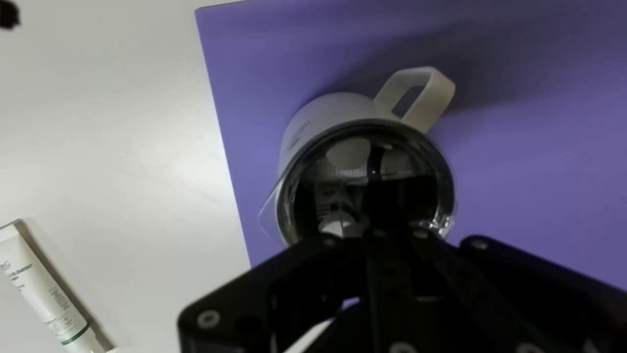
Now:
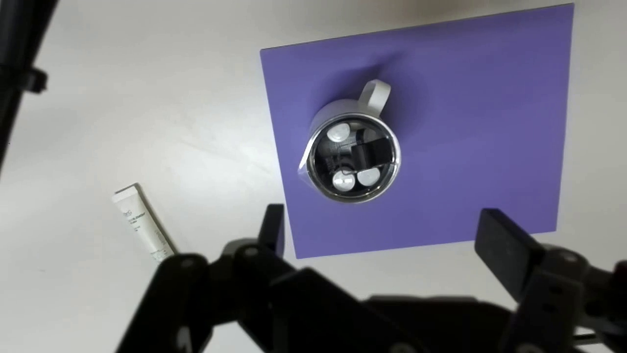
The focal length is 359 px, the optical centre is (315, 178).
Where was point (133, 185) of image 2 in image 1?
[12, 223]
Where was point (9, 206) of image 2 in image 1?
out of view
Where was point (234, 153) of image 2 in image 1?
[165, 174]
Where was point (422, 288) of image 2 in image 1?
out of view
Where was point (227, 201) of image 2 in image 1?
[158, 246]
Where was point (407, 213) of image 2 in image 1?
hidden
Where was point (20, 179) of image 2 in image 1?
out of view
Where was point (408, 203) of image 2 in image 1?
hidden
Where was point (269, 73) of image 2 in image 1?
[213, 48]
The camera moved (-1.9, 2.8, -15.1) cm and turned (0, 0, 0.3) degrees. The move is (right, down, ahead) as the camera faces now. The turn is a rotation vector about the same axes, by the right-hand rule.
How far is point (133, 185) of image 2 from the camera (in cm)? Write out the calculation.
Same point in image 1: (12, 223)
Lens distortion: small
With the camera's turn undone = (12, 223) rotated by (0, 0, -0.3) degrees = (12, 225)
Parallax in x = 12 − 133 = -121 px
Pixels from centre = 12 − 315 = -303 px
Depth = (focal length × move right − pixels from centre × move ahead) ÷ parallax = (359 × (-1.9) − (-303) × (-15.1)) ÷ (-121) = (-682.1 − 4575.3) ÷ (-121) = -5257.4 ÷ (-121) = 43.4 cm
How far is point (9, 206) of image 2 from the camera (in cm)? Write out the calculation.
Same point in image 1: out of view, so can't triangulate
Depth ≈ 45.2 cm
